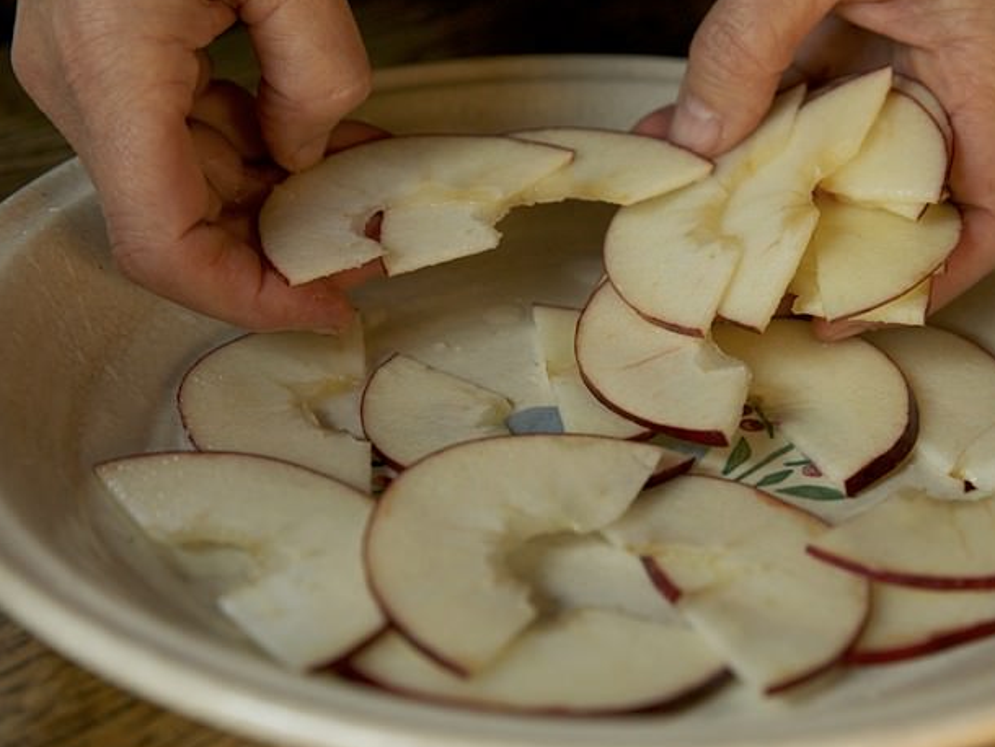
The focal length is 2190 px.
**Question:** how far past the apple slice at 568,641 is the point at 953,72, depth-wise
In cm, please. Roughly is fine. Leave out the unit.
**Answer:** 11

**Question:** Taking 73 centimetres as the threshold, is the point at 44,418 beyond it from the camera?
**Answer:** no

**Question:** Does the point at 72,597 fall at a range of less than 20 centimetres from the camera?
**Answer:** no

